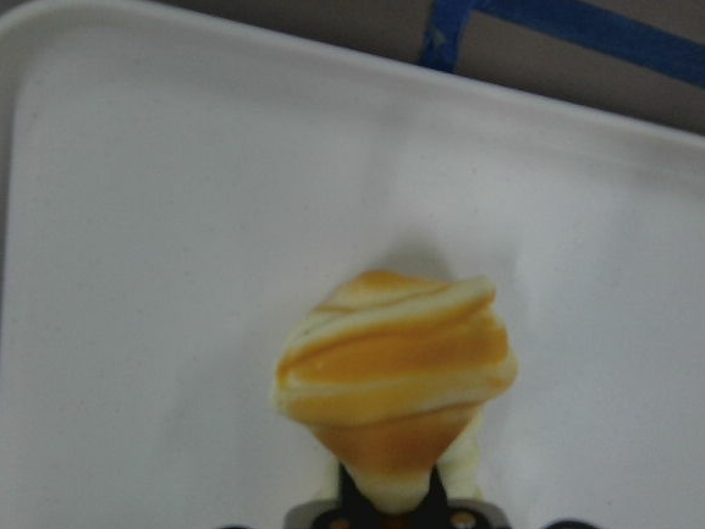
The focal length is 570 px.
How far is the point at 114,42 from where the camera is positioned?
12.7 centimetres

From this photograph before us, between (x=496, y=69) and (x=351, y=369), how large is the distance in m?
0.08

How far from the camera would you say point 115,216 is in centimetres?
13.8

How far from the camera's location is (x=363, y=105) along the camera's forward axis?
14.0 cm

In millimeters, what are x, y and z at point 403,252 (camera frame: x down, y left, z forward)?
(-3, -14, 152)

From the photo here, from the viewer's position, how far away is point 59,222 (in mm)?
137

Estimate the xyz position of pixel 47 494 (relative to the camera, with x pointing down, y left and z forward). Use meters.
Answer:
(0.064, 0.085, 0.155)

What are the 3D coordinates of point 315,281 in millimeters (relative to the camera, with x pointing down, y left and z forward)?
(5, 10, 151)

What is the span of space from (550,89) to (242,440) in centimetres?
12.6

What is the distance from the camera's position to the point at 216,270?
0.15 m

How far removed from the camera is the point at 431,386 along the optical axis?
117 millimetres

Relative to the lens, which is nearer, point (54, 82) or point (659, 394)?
point (54, 82)

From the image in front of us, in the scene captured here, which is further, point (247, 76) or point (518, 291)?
point (518, 291)

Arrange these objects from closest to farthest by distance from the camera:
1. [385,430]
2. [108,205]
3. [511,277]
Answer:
[385,430] → [108,205] → [511,277]

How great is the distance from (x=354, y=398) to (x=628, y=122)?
10.2 centimetres

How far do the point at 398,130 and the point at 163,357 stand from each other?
8.5cm

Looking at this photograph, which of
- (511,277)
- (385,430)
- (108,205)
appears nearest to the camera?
(385,430)

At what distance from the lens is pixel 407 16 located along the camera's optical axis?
138mm

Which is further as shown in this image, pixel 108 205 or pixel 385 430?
pixel 108 205

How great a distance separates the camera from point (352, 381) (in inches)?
4.61

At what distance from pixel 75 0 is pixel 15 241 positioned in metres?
0.06

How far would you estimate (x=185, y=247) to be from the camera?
14.3 centimetres

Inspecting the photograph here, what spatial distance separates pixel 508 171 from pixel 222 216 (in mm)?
75
